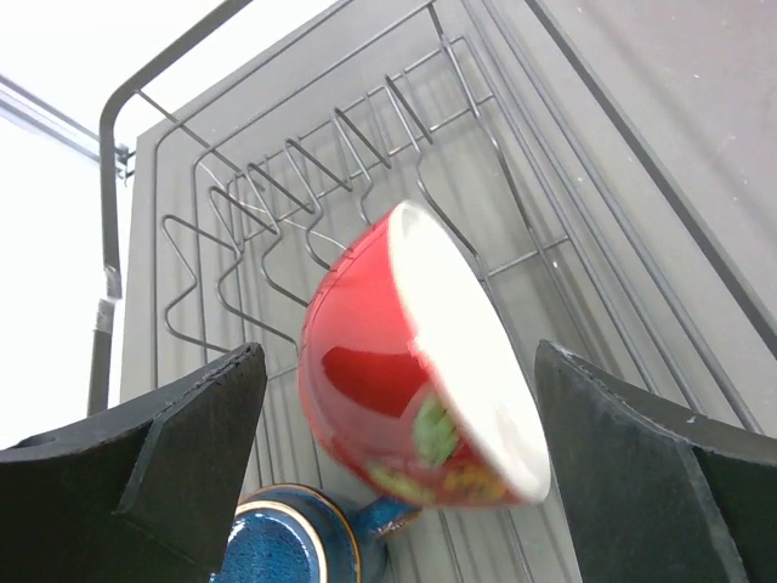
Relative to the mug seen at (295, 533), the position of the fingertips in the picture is higher.
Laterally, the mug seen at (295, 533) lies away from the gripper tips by 4 cm to the left.
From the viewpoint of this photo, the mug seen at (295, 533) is 17 cm away.
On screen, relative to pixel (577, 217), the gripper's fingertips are lower.
